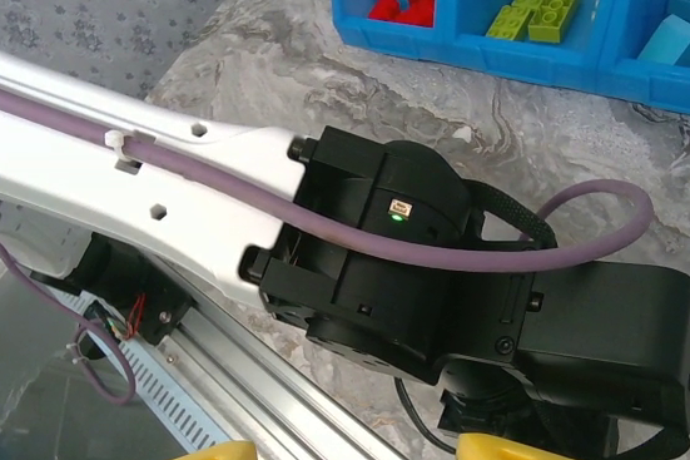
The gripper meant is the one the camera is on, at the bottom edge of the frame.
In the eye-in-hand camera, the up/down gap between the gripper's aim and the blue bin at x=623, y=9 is 97 millimetres up.
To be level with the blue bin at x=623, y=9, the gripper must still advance 352 millimetres.
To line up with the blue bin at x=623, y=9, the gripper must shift right.
